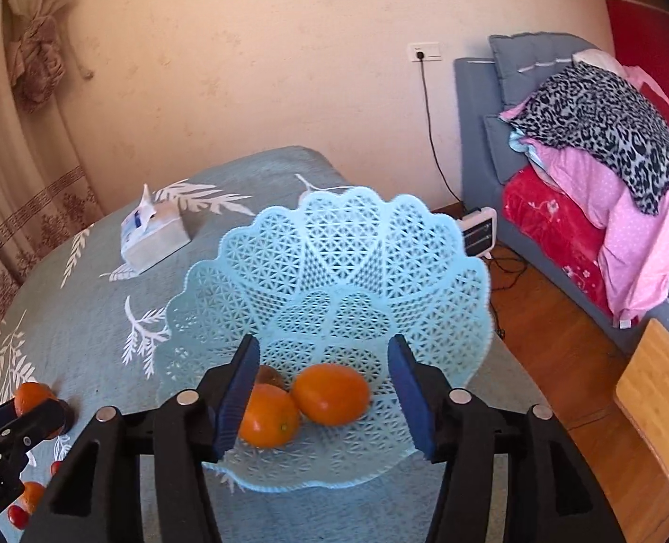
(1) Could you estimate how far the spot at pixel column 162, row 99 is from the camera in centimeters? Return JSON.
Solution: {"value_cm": 80.7}
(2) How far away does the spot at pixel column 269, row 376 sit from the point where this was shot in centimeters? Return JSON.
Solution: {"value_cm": 17.2}
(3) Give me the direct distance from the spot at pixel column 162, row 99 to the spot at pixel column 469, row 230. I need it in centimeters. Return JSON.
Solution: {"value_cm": 134.4}
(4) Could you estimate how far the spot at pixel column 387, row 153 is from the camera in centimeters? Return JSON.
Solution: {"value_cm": 123.7}
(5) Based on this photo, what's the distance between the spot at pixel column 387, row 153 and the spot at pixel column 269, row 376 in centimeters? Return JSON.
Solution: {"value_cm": 125.6}
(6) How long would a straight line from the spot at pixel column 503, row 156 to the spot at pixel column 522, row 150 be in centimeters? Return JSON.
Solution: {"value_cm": 10.3}
